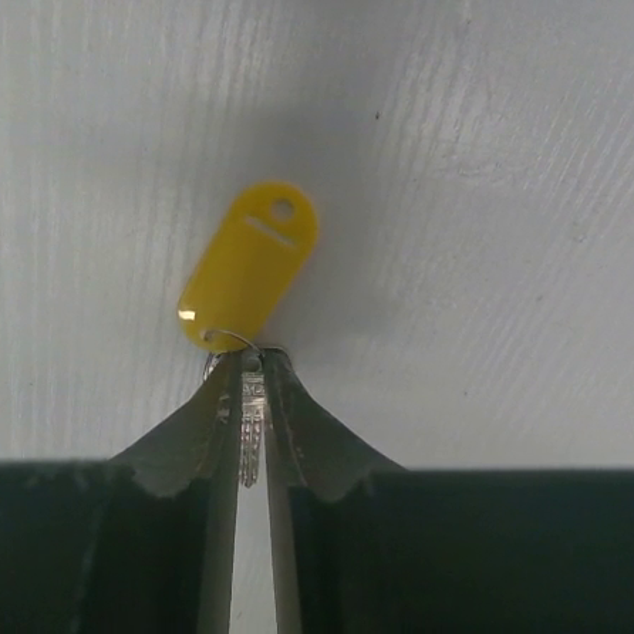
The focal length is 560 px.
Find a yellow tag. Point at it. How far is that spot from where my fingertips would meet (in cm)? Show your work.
Where the fingertips would meet: pixel (251, 366), depth: about 14.9 cm
Yellow tag: pixel (259, 249), depth: about 13.9 cm
Forward = object depth - fingertip depth = 13.9 - 14.9 = -1.0 cm
Right of the fingertips: about 0.2 cm
Down from the fingertips: about -3.0 cm
Straight-line distance = sqrt(forward^2 + right^2 + down^2) = sqrt((-1.0)^2 + 0.2^2 + (-3.0)^2) = 3.2 cm
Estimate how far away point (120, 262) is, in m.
0.144
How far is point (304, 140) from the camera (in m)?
0.127
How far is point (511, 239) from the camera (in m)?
0.133
